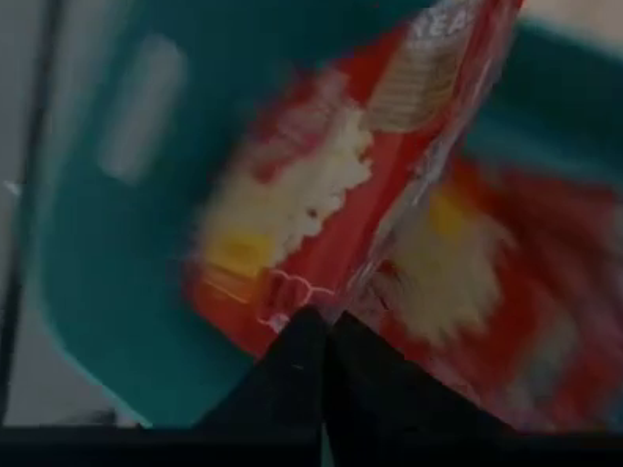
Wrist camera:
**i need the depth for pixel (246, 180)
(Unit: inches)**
Pixel (246, 180) lies at roughly 9.2 inches from the camera.

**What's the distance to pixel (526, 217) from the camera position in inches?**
The depth at pixel (526, 217) is 8.7 inches.

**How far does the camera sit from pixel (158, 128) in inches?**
The depth of pixel (158, 128) is 8.5 inches.

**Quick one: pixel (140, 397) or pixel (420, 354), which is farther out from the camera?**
Of pixel (420, 354) and pixel (140, 397), the more distant from the viewpoint is pixel (420, 354).

